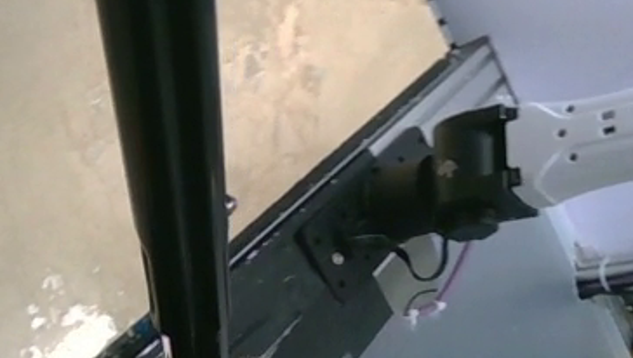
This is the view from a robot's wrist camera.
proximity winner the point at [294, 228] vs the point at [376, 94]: point at [294, 228]
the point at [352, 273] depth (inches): 23.8
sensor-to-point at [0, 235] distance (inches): 16.3
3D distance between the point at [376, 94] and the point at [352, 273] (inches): 7.2
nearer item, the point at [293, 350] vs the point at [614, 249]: point at [293, 350]
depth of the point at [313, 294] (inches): 22.5
